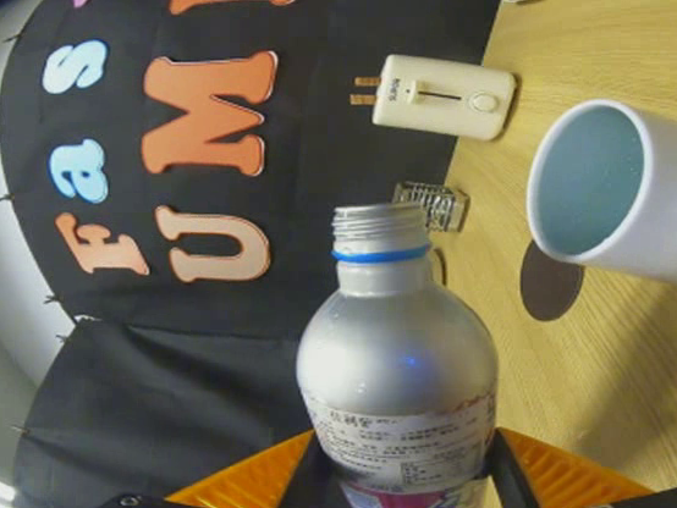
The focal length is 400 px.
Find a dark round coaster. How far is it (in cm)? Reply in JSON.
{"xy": [551, 279], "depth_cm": 33.0}
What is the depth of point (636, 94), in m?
0.197
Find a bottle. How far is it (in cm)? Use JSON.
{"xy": [400, 368], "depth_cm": 9.8}
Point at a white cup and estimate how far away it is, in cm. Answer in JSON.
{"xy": [660, 203], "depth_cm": 10.1}
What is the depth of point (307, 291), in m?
1.225
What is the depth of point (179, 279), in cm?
115.9
